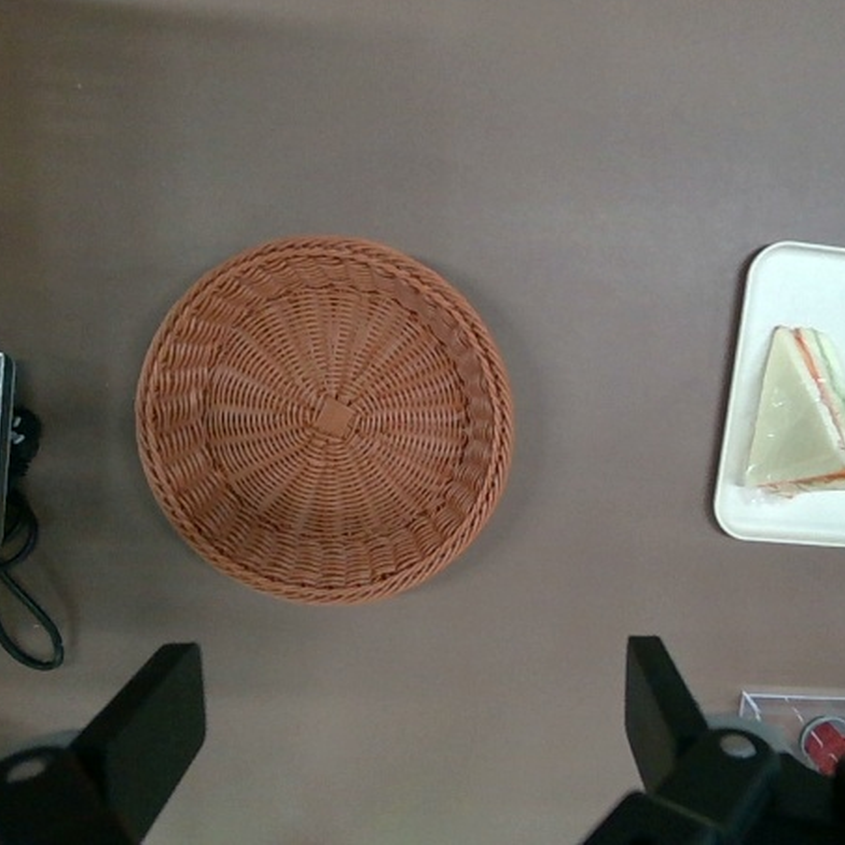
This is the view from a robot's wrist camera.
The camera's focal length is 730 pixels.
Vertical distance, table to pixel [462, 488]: 3.1 centimeters
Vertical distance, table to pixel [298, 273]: 2.3 centimeters
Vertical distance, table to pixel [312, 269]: 2.5 centimeters
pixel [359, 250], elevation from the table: 4.5 centimeters
